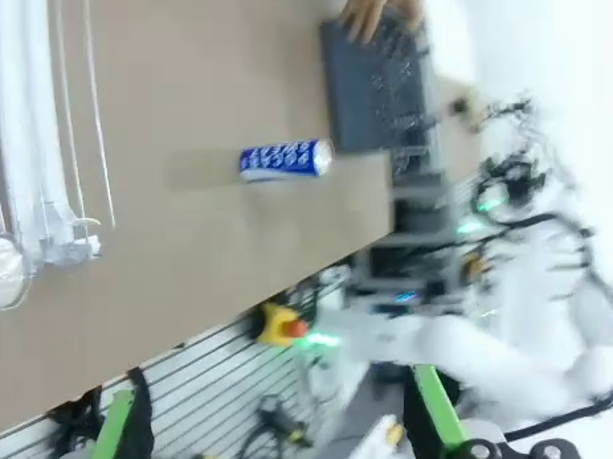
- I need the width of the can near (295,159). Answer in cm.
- around 4.9cm
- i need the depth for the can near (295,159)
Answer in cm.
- around 65.0cm
